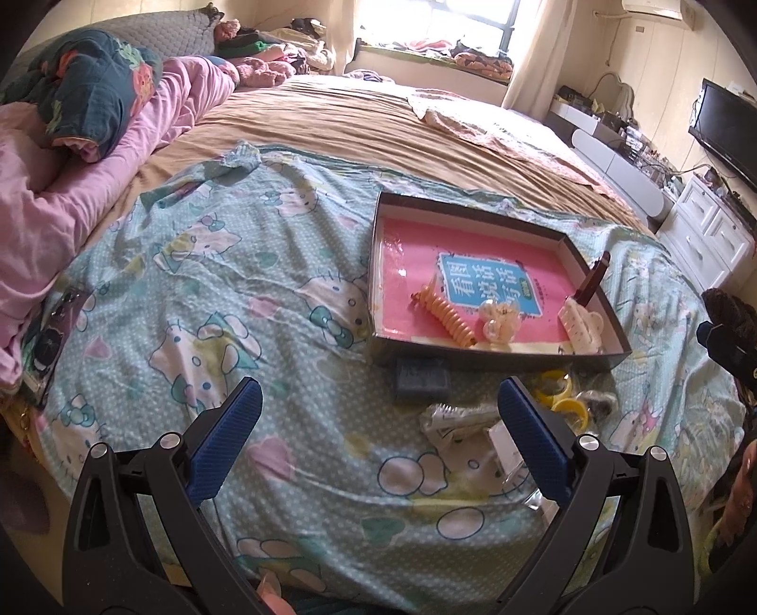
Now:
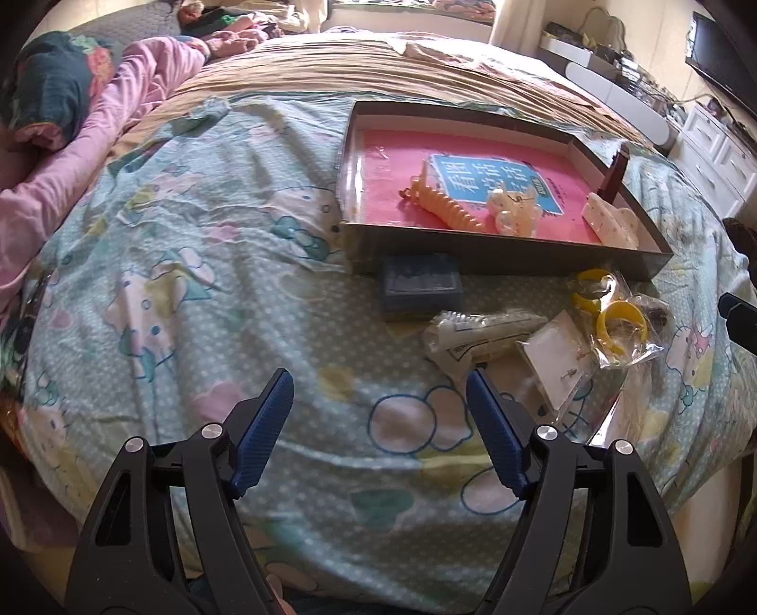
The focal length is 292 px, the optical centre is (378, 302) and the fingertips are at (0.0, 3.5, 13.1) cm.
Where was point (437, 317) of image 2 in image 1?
[431, 406]
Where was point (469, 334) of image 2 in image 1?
[452, 421]
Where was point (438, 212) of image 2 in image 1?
[440, 317]
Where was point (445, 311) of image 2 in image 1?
[437, 403]
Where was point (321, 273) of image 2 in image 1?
[347, 360]
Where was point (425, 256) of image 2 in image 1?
[427, 360]
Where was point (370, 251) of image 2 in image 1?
[388, 354]
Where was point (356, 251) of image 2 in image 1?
[378, 352]
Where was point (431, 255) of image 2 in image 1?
[432, 359]
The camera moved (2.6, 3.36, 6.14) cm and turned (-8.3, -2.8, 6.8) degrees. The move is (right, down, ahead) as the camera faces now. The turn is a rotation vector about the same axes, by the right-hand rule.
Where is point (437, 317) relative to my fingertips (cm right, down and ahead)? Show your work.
Match in image 1: (431, 406)
Lens distortion: too large to triangulate
Estimated depth: about 14.0 cm
Right of the camera = (x - centre x) * depth / focal length = (437 - 378) * 14.0 / 292 = 2.8 cm
Down from the camera = (y - centre y) * depth / focal length = (317 - 302) * 14.0 / 292 = 0.7 cm
From the fingertips = (right, down, depth) - fingertips = (2.8, 0.7, 14.0) - (0.0, 3.5, 13.1) = (2.8, -2.8, 0.9) cm
Would the fingertips close on that exact spot? no
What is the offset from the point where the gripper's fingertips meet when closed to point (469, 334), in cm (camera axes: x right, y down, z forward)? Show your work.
Match in image 1: (452, 421)
Lens distortion: too large to triangulate
Estimated depth: about 13.3 cm
Right of the camera: about 4.3 cm
Down from the camera: about 1.5 cm
From the fingertips = (right, down, depth) - fingertips = (4.3, 1.5, 13.3) - (0.0, 3.5, 13.1) = (4.3, -2.0, 0.2) cm
Would the fingertips close on that exact spot? no
